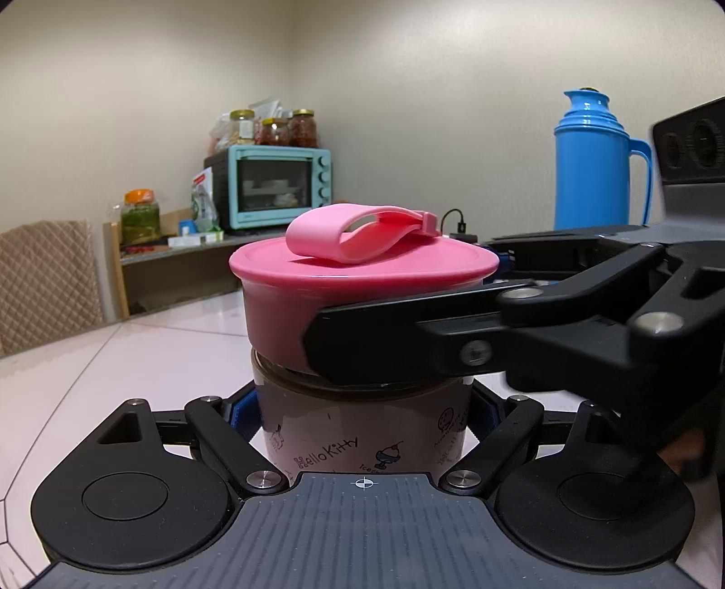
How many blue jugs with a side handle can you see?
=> There is one blue jug with a side handle.
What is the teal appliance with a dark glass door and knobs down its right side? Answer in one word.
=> Oven
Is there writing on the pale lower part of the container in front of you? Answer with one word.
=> Yes
Check if the pale bottle @ (363,431) is closer to camera than the spot @ (136,354). Return a boolean.
=> True
Estimate depth: the tall blue thermos jug @ (598,168). (in meters) No need to be exact. Number only.
=> 0.36
